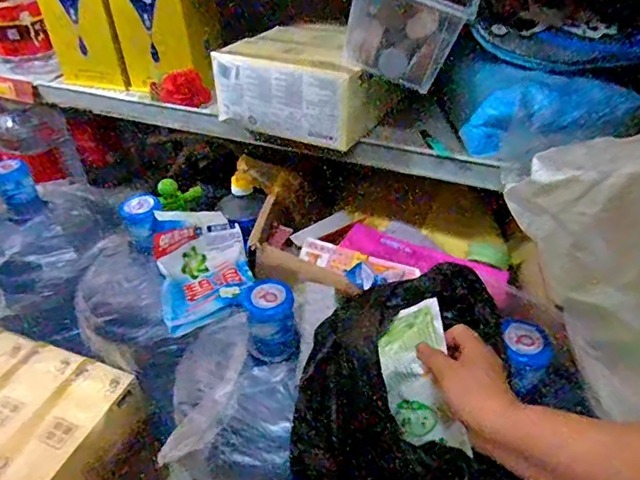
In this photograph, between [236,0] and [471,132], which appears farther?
[236,0]

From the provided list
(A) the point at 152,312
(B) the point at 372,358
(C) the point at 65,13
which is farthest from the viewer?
(C) the point at 65,13

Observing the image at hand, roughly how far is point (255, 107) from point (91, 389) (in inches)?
18.35

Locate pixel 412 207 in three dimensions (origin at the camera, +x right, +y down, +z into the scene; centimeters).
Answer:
(17.6, -6.3, 93.7)

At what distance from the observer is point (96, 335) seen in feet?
2.314

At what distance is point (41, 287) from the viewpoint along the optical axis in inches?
30.29

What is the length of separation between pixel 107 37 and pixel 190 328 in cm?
57.2

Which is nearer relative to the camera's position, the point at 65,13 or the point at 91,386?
the point at 91,386

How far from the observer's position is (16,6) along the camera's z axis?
0.952 meters

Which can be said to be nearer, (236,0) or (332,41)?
(332,41)

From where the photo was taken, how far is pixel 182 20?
83.0cm

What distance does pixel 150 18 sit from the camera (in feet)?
2.759

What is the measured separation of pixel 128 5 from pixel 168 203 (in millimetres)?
340

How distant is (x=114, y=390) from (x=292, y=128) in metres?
0.450

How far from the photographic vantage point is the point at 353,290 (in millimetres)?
707

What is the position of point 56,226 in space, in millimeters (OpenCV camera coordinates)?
(-432, -22, 807)

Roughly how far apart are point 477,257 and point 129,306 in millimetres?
586

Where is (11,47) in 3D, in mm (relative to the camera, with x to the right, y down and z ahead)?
(-635, -396, 1012)

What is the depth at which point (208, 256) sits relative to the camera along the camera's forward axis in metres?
0.737

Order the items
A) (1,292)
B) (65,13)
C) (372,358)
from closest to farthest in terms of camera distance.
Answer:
(372,358), (1,292), (65,13)

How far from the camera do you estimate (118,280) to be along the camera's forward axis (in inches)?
27.61

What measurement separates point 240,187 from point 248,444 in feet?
1.546

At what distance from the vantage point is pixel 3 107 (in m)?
1.117
